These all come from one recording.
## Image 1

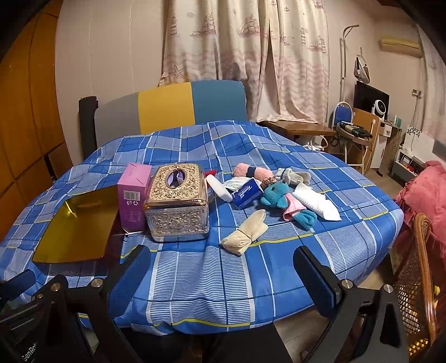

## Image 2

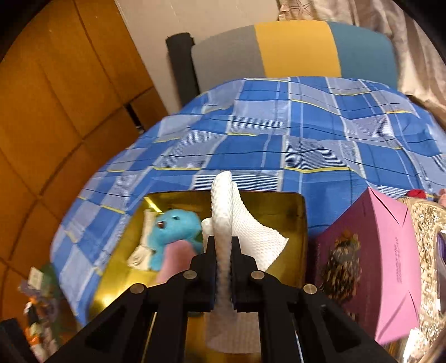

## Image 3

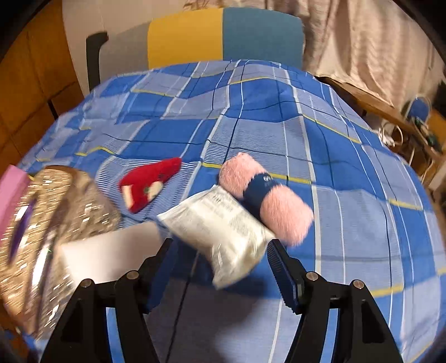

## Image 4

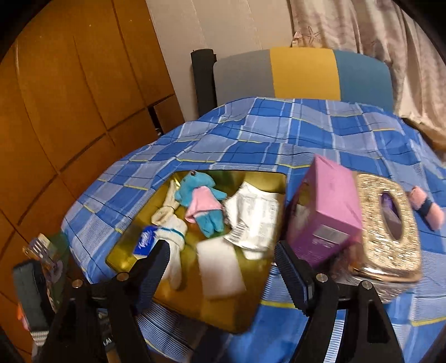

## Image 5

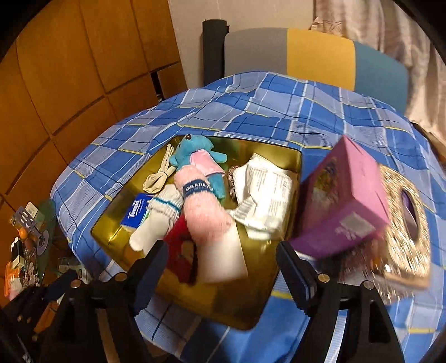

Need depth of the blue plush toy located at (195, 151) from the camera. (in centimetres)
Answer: 30.2
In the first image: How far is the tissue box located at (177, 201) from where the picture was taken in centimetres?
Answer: 29.3
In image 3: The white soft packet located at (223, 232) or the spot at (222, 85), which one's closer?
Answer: white soft packet located at (223, 232)
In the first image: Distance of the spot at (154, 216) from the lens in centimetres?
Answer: 29.6
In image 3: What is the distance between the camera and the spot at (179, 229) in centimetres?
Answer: 17.3
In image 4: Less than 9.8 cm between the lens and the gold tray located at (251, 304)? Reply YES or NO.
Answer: NO
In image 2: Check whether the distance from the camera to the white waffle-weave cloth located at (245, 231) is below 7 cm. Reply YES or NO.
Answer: NO
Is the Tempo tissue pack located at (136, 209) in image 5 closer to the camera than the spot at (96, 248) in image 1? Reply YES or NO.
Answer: YES
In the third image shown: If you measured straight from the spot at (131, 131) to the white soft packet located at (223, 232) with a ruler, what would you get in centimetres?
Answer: 30.9
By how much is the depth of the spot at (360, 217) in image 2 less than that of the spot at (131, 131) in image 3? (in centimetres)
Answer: 22.7
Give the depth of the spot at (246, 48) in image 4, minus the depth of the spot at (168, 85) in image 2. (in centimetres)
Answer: -26.0
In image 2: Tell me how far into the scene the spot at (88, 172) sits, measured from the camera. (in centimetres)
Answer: 73.7
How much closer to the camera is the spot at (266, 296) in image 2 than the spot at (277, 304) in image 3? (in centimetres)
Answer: 7.7
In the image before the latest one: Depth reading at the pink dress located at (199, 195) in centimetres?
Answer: 32.6
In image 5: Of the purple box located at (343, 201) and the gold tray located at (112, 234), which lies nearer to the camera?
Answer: purple box
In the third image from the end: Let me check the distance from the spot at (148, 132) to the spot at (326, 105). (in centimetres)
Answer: 42.5
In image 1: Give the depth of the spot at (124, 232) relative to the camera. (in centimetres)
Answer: 35.3
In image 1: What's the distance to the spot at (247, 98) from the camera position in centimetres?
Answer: 117.6
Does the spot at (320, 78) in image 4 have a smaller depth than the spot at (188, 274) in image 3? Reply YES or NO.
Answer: NO
